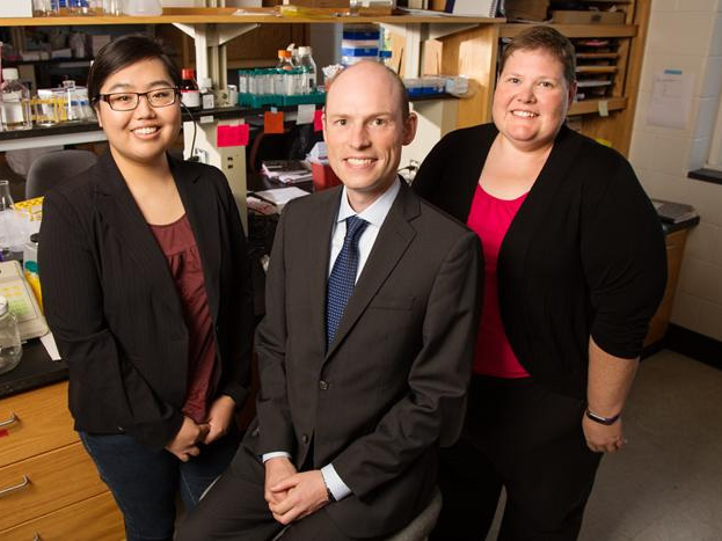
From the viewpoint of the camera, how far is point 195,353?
163 centimetres

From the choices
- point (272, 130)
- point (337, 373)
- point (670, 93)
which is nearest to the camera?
point (337, 373)

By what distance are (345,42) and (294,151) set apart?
107cm

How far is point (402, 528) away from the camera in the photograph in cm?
142

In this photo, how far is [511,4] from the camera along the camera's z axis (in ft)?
9.98

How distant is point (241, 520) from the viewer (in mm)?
1455

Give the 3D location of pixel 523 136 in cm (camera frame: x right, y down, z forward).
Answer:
(36, -30, 154)

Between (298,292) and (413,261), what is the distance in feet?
0.86

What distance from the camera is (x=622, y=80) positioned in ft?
11.5

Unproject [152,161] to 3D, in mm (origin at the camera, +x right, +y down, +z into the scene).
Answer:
(-469, -245, 1555)

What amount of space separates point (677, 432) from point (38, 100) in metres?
2.79

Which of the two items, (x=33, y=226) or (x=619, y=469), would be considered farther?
(x=619, y=469)

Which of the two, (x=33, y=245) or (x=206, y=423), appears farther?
(x=33, y=245)

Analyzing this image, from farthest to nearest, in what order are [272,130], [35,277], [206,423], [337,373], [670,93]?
[670,93]
[272,130]
[35,277]
[206,423]
[337,373]

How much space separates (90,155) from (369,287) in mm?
2205

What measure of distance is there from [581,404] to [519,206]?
0.50 m

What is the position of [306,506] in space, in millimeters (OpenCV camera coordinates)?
(-108, 469, 1378)

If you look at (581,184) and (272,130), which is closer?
(581,184)

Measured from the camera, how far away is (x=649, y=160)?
3.55 m

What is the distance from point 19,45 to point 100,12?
3.26 metres

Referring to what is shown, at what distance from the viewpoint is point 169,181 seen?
1.61 metres

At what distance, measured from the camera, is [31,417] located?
70.0 inches

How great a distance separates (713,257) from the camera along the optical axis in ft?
11.2
